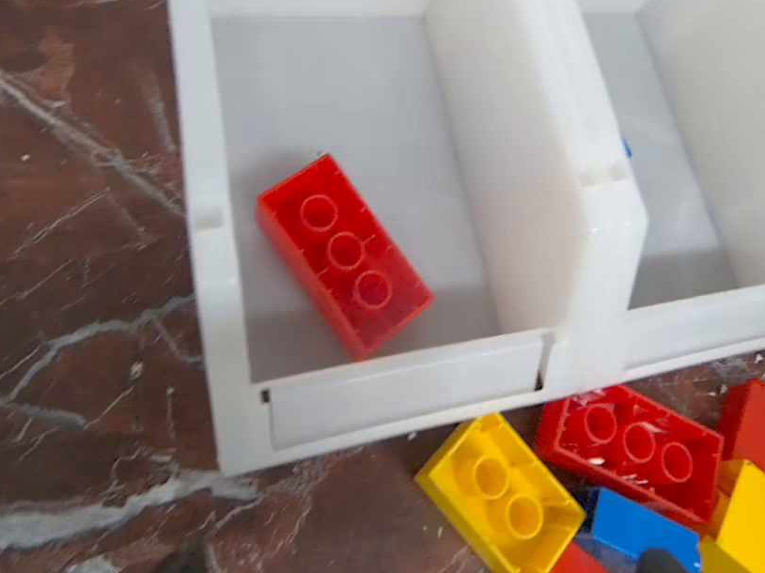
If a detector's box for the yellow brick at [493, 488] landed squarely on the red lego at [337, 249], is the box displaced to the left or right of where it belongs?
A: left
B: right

A

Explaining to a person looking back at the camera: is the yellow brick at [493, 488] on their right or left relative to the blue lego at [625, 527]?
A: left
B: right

B

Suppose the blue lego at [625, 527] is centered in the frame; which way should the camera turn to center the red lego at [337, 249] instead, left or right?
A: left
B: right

A

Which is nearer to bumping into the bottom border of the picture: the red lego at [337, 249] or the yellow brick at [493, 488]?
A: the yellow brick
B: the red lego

A

